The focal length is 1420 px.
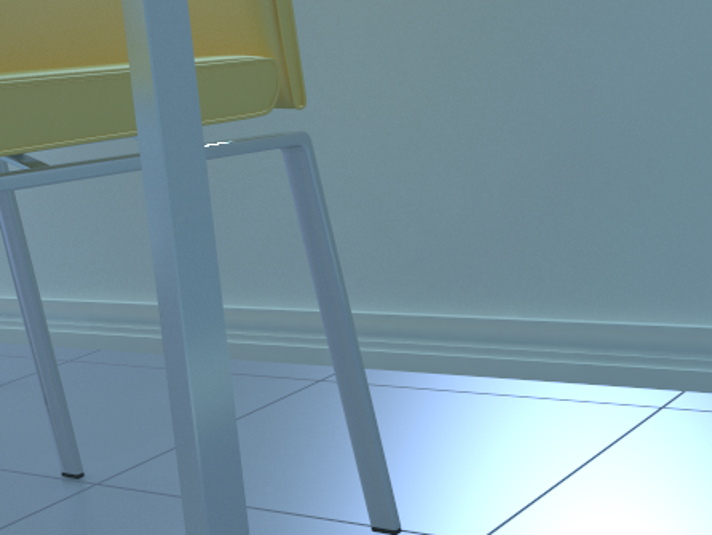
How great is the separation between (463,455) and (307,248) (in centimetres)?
32

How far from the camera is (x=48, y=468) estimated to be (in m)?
1.34

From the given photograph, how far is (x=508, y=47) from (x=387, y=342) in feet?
1.17

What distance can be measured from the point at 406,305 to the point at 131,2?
3.08ft

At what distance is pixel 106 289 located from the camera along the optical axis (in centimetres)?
182

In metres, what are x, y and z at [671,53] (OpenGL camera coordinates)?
(0.30, 0.20, -1.34)

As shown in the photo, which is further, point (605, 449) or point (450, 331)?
point (450, 331)

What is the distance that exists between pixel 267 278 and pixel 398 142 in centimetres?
25

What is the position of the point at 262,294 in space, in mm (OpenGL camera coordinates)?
(-111, -32, -1675)

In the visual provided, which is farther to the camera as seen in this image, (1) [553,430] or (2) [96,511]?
(1) [553,430]

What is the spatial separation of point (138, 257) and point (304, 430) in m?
0.48

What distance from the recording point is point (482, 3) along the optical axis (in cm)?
144

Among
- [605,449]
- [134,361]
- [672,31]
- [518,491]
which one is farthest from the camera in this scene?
[134,361]

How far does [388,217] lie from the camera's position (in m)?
1.55

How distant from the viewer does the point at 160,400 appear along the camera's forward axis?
155cm

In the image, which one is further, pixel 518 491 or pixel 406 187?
pixel 406 187

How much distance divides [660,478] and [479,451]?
17 cm

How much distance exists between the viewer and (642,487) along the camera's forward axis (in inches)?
45.0

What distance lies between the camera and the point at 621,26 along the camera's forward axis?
136cm

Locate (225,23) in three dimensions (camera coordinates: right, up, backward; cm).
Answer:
(-9, 17, -100)

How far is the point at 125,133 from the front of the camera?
85 centimetres

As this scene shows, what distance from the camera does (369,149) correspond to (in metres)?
1.55

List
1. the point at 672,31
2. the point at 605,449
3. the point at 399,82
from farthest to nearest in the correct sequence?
the point at 399,82, the point at 672,31, the point at 605,449
